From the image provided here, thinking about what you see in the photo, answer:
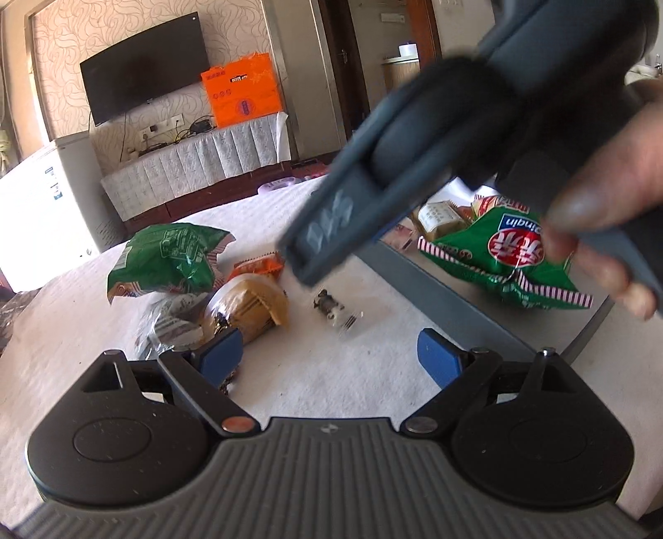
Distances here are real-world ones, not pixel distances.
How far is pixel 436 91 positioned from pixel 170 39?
2.33 meters

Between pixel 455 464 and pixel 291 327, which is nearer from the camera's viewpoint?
pixel 455 464

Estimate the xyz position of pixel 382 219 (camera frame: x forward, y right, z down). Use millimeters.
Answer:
(79, 13, -10)

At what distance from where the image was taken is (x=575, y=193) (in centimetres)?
6.9

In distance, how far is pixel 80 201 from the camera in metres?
1.34

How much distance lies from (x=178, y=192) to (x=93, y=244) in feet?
2.10

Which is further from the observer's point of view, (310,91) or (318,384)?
(310,91)

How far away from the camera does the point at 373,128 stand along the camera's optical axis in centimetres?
6.7

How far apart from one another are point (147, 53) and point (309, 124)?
134.2 centimetres

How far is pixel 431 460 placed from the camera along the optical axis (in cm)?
4.6

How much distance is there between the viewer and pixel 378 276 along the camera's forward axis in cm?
26.7

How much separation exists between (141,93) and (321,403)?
2301 mm

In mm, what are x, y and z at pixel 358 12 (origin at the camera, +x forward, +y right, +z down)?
(2751, 317, -2880)

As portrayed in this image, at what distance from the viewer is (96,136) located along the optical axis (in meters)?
1.64

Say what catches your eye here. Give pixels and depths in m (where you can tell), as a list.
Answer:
- small clear candy (333, 311)
- green snack bag (170, 257): 0.268 m
- orange packet (259, 265): 0.266 m
- brown pastry pack (248, 302): 0.211 m
- green-red chip bag (509, 253): 0.159 m
- beige pastry pack (439, 216): 0.268 m

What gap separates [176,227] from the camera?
28.9cm

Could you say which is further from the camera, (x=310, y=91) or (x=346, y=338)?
(x=310, y=91)

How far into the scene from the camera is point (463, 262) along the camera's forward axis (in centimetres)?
17.2
